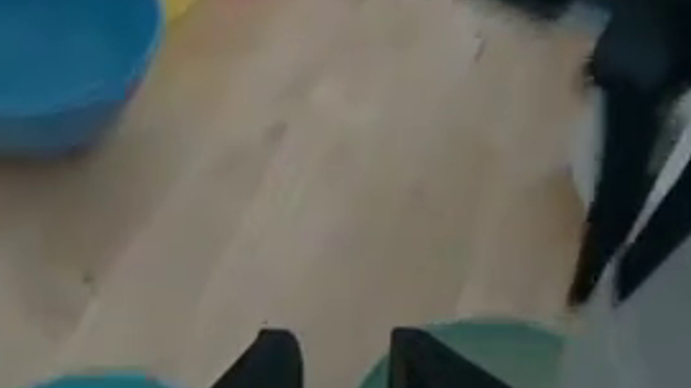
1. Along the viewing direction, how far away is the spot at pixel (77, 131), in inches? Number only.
15.8
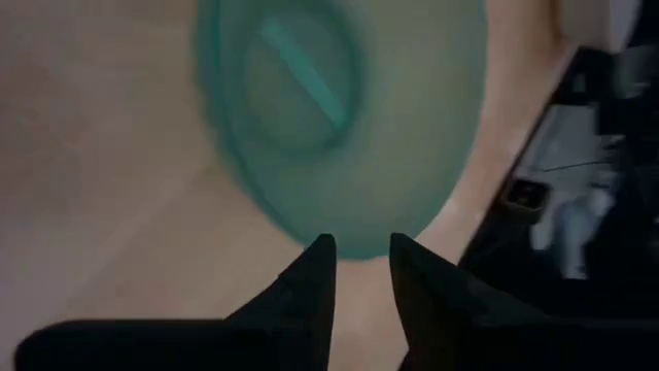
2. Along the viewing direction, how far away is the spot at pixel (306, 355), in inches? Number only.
2.1
